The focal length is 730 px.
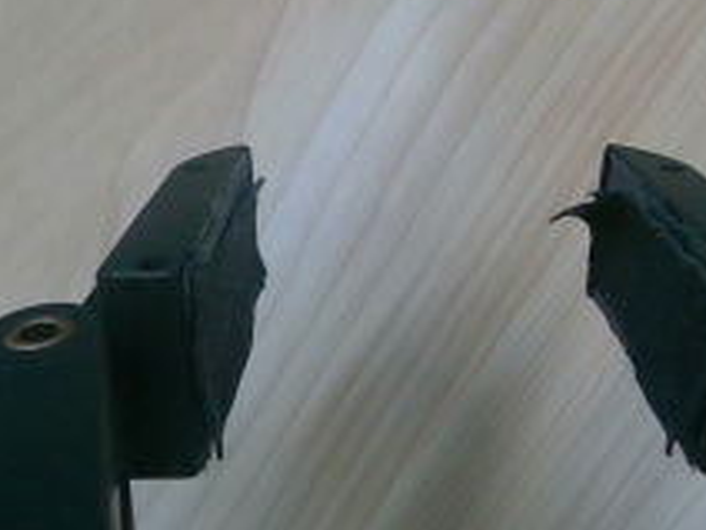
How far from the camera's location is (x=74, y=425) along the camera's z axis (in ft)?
0.203

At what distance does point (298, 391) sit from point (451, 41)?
3.61 inches

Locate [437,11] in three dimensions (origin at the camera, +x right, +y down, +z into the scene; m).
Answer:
(0.021, -0.064, 0.177)

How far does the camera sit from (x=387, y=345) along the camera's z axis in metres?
0.140

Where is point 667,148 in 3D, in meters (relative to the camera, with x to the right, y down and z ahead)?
(0.069, -0.026, 0.155)

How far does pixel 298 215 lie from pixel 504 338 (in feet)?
0.163

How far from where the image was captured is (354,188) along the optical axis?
0.156 metres

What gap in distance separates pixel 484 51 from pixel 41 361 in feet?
0.436

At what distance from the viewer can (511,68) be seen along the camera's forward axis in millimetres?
168

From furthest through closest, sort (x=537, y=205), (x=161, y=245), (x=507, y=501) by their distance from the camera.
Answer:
(x=537, y=205)
(x=507, y=501)
(x=161, y=245)

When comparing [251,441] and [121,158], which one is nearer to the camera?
[251,441]

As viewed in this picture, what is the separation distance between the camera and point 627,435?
13.0 centimetres

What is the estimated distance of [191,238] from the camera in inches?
3.26

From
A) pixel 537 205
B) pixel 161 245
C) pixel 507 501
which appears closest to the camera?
pixel 161 245

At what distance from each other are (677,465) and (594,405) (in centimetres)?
1.7

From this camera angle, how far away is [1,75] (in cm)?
17.6

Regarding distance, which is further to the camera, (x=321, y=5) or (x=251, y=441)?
(x=321, y=5)

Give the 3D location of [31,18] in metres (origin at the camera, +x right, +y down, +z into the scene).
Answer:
(-0.083, -0.064, 0.184)

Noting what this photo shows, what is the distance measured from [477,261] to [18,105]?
0.114m

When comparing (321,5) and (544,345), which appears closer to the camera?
(544,345)

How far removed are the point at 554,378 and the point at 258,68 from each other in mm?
98

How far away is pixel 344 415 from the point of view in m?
0.135

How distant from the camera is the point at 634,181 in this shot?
0.093 m
